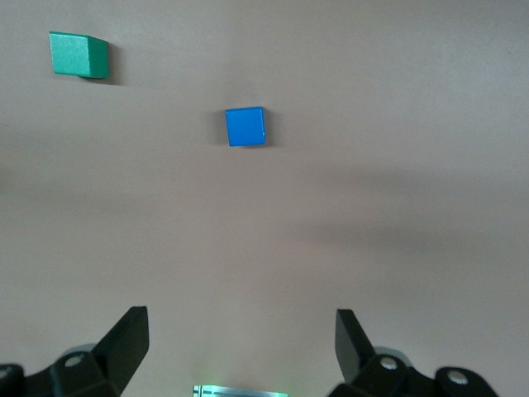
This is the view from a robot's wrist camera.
The gripper, to aim squarely at the blue block, must move in the image up.
Relative to my fingers, the green cube is on my left.
For the fingertips to be even with the blue block, the arm must advance 287 mm.
